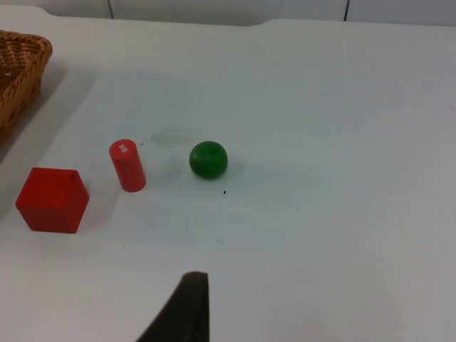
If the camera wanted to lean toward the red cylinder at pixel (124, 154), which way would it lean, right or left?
Left
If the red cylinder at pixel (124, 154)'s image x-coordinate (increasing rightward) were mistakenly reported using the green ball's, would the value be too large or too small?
Too large
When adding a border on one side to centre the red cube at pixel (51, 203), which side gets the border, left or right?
Left
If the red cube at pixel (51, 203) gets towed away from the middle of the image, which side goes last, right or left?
Right
